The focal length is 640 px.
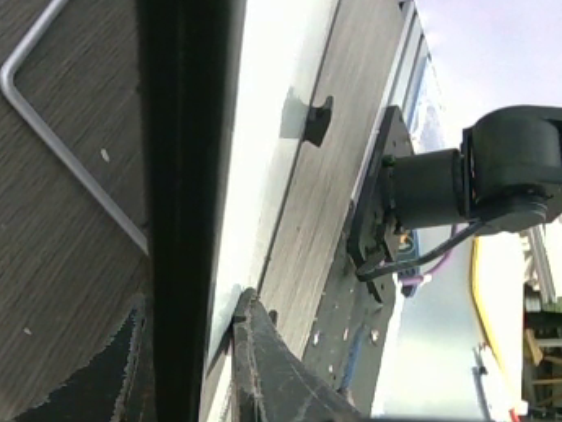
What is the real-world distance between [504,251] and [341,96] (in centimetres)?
65.0

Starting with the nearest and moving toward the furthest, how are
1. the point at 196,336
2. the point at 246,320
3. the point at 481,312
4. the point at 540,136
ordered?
1. the point at 196,336
2. the point at 246,320
3. the point at 540,136
4. the point at 481,312

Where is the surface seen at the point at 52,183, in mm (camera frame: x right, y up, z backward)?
(-84, 10, -230)

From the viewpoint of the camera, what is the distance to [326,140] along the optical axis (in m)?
0.476

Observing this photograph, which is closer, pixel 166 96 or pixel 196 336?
pixel 166 96

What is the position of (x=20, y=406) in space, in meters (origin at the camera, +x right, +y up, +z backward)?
(-0.086, -0.065, -0.201)

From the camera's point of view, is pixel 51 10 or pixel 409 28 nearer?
pixel 51 10

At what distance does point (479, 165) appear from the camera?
1.622ft

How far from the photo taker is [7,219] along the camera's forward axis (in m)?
0.208

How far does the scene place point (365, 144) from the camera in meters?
0.555

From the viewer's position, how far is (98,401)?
0.269 ft

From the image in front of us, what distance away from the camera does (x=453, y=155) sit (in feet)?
1.706

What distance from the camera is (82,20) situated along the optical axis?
257 mm

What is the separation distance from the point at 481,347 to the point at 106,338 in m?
0.715

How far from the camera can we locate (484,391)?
2.759 feet

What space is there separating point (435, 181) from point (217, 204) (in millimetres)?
468

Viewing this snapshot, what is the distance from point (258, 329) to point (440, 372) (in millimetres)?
594

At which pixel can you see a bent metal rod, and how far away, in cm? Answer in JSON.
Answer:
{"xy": [46, 132], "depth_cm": 22.9}
